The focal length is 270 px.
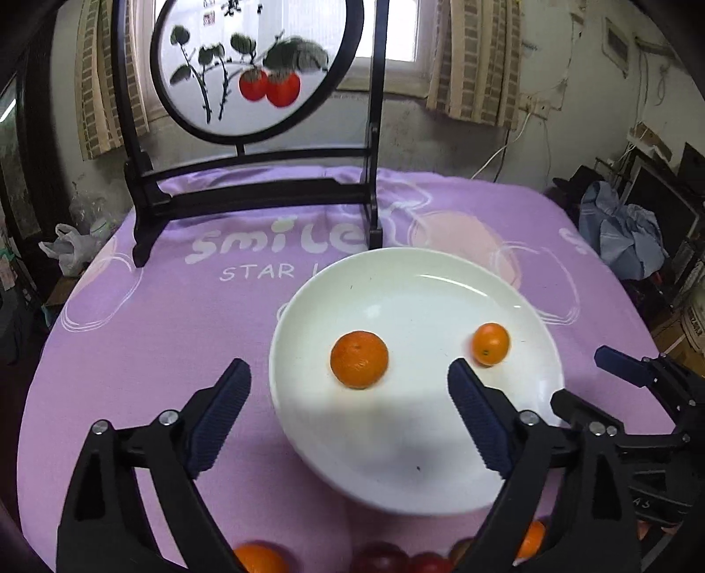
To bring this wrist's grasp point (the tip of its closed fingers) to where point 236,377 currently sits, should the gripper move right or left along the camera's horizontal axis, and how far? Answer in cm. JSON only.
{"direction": "left", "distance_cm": 4.5}

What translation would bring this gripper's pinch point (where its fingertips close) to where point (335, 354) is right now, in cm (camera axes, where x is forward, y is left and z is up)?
(6.7, 1.0, -1.2)

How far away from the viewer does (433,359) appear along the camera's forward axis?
0.749 feet

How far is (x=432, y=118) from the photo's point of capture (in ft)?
2.651

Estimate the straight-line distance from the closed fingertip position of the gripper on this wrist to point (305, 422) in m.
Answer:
0.077

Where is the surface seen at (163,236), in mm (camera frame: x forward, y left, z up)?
(355, 296, 86)

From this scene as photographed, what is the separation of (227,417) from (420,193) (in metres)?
0.436

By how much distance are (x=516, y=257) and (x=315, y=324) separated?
29.0cm

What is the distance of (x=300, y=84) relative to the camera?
22.2 cm

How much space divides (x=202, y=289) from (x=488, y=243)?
370 millimetres

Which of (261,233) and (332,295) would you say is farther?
(261,233)

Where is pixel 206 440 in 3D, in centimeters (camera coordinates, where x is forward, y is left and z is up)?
(6.9, 4.6, -4.8)

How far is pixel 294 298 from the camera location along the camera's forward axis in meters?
0.234

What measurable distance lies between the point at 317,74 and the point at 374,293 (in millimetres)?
239

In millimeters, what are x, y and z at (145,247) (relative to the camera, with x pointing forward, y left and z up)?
(318, 303, 63)

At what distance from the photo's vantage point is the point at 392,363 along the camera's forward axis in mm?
225

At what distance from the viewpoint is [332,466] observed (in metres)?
0.148

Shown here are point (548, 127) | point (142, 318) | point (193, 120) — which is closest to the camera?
point (142, 318)

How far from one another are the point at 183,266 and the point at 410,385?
0.976 ft

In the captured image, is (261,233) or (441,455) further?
(261,233)

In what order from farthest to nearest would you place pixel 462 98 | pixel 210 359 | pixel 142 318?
pixel 462 98, pixel 142 318, pixel 210 359

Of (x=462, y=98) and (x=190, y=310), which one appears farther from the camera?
(x=462, y=98)

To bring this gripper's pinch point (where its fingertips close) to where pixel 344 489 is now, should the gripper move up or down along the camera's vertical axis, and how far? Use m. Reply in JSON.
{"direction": "down", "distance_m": 0.082}

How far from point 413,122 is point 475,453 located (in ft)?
3.264

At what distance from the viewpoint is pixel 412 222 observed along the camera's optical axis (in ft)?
1.221

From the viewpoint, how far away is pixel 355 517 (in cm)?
14.0

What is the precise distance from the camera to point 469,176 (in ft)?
3.208
